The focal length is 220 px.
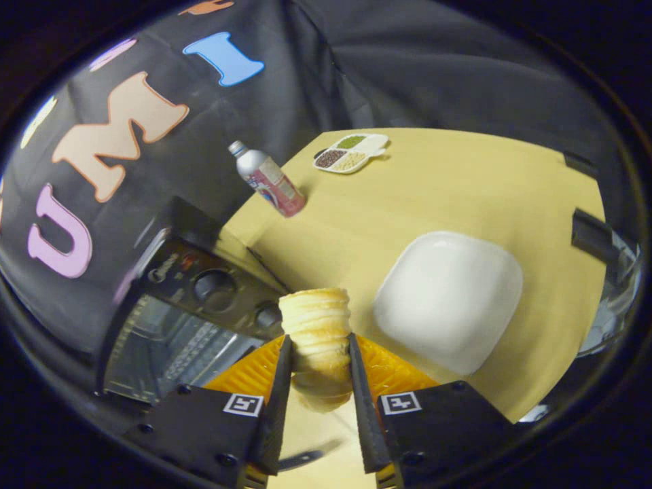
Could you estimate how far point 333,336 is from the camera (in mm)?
122

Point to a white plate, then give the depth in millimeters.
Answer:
[447,299], 195 millimeters

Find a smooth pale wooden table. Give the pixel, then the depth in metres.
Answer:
[461,183], 0.277 metres

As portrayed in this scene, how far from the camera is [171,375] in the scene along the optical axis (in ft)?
0.821

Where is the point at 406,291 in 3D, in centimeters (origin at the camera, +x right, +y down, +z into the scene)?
(8.5, 5.7, 22.0)

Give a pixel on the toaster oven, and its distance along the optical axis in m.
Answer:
(183, 319), 0.334 m

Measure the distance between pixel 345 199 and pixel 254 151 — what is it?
0.643ft

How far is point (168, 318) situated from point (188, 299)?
0.326m

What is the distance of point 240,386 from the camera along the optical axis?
0.072m

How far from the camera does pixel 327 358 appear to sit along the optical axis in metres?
0.110

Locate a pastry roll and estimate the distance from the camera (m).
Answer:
(316, 322), 0.125 m

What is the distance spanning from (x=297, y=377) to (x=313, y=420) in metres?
0.142

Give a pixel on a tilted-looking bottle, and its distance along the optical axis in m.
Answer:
(267, 180), 0.376 m

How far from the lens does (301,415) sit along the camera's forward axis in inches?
6.96

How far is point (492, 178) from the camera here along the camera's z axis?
25.5 cm

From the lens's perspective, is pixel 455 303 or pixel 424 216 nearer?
pixel 455 303

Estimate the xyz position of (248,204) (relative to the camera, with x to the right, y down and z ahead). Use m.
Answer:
(-0.223, -0.133, 0.606)

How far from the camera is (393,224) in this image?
295mm

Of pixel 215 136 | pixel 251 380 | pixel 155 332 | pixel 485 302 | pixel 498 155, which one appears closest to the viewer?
pixel 251 380

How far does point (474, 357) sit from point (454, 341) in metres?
0.030

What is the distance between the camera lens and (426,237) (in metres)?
0.248

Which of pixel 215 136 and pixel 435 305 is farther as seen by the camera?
pixel 215 136
